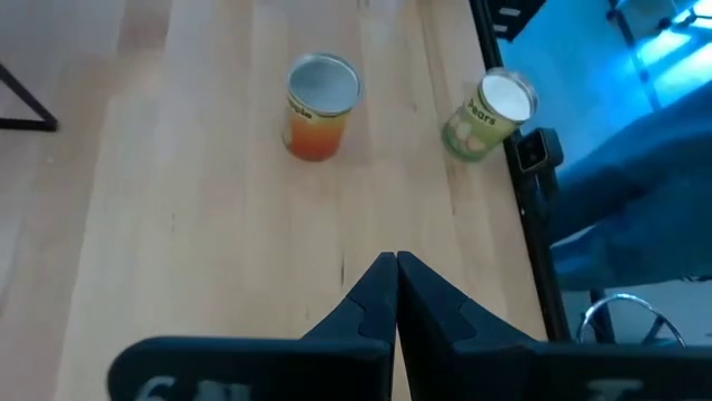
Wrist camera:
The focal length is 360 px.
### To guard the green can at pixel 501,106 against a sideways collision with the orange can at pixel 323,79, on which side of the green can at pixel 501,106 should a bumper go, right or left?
left

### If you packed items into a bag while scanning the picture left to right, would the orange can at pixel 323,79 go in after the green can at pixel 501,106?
no

